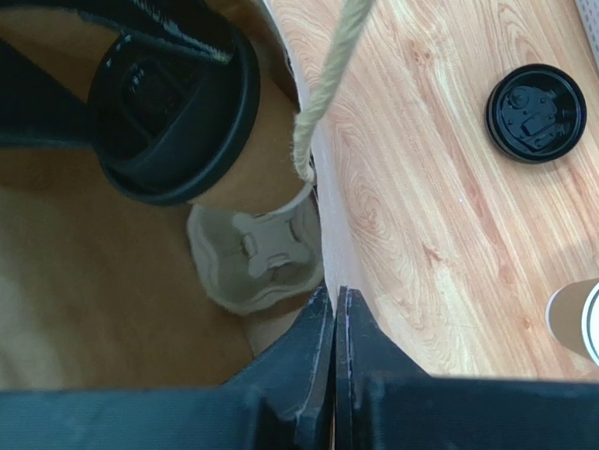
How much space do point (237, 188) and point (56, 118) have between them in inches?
3.10

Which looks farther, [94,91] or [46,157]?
[46,157]

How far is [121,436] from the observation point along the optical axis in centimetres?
3.3

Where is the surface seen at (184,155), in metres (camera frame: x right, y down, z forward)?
(-0.045, -0.028, 0.204)

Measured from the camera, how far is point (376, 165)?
0.477 metres

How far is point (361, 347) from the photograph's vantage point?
0.309 ft

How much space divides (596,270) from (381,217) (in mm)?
216

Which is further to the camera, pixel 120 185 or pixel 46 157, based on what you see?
pixel 46 157

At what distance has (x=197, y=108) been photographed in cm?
19.6

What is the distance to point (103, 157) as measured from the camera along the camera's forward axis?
8.53 inches

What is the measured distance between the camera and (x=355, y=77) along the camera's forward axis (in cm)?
48.8

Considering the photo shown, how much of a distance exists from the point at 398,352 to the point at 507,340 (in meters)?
0.415

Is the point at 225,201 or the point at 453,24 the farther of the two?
the point at 453,24

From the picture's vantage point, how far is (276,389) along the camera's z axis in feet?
0.247

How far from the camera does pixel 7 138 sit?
7.55 inches

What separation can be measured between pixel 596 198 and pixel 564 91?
11.0 cm

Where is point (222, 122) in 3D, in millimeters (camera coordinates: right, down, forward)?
(-30, -41, 204)

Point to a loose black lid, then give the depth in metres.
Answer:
(535, 112), 0.460 metres
